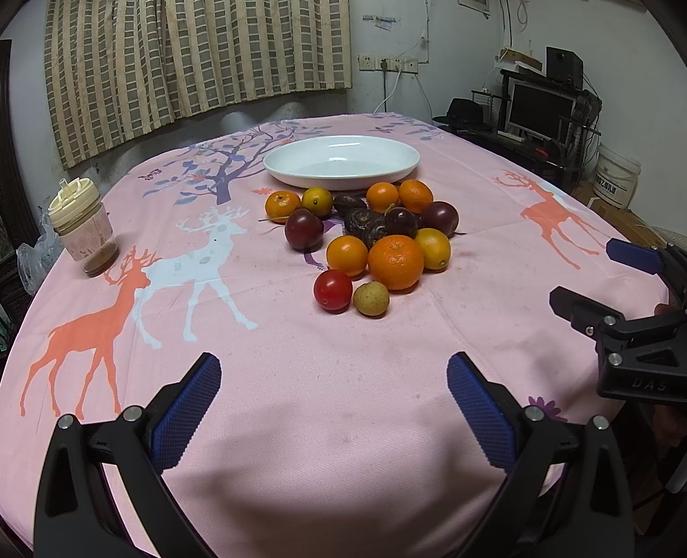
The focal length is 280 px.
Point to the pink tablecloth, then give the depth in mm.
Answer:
(338, 410), 150 mm

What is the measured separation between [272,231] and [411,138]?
451 mm

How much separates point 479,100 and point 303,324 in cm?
170.5

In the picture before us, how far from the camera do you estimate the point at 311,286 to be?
0.768 ft

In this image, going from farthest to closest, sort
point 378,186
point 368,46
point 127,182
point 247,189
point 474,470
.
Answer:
point 368,46 > point 127,182 > point 247,189 > point 378,186 > point 474,470

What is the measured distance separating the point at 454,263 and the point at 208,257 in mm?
249

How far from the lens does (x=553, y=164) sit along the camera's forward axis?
2.581ft

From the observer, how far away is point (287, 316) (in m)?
0.21

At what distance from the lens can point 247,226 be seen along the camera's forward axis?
1.032 ft

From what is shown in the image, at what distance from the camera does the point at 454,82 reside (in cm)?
119.5

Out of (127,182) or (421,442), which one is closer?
(421,442)

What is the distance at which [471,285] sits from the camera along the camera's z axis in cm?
22.2

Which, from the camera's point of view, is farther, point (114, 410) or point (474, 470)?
point (114, 410)

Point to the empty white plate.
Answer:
(342, 177)

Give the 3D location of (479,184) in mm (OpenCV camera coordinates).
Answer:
(218, -150, 386)

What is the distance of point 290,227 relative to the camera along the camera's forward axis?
0.26 meters

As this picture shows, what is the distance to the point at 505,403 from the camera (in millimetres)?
70

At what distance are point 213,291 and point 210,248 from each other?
0.07 meters

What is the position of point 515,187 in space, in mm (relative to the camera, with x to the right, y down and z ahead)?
(289, -152, 379)
